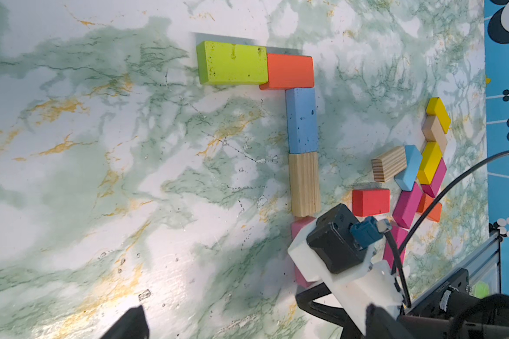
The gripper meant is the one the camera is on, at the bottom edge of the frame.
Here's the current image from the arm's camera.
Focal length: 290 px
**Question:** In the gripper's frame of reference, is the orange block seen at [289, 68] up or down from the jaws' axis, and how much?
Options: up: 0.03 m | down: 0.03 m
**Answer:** up: 0.03 m

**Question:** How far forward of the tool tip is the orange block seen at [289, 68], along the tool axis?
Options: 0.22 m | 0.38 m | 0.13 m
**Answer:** 0.22 m

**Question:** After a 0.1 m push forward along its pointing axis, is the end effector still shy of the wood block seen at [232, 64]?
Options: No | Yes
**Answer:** Yes

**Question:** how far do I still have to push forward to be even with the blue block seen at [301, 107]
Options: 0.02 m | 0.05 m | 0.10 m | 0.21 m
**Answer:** 0.21 m

